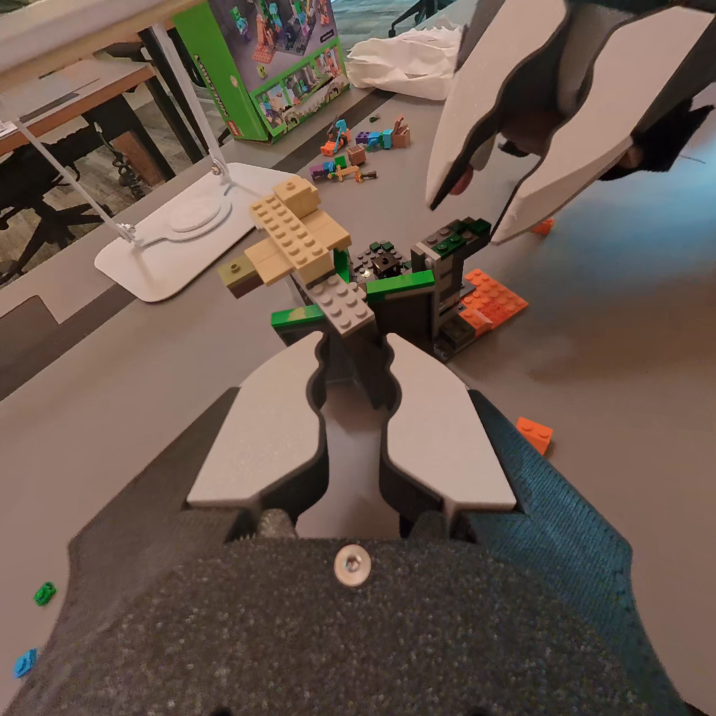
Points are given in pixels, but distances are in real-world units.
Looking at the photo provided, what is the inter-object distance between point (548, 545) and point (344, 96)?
2.044 ft

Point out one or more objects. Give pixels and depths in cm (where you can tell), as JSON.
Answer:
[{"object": "lego build", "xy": [403, 310], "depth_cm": 15.4}, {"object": "green set box", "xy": [271, 69], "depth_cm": 39.7}, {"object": "orange plate", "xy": [492, 298], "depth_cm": 21.4}, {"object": "loose orange brick", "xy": [534, 434]}]

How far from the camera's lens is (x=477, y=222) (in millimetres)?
154

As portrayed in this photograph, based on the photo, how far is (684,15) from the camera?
105 millimetres

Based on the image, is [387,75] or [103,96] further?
[103,96]

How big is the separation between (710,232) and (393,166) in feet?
0.903

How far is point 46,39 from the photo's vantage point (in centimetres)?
20.2

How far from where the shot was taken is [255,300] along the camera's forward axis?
0.267 metres

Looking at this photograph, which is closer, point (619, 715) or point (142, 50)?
point (619, 715)

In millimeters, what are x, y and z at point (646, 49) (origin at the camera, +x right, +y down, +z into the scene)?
(105, -113, 109)

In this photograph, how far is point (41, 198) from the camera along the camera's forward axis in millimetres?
1591

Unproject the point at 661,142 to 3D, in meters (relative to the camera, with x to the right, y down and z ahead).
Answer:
(0.131, -0.093, 0.130)

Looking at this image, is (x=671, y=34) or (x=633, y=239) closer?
(x=671, y=34)

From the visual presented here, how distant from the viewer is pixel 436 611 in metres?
0.044

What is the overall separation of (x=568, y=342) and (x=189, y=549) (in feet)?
0.708

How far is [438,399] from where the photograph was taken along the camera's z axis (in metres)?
0.090

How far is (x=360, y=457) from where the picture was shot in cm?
17.8

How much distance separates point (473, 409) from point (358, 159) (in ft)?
1.178
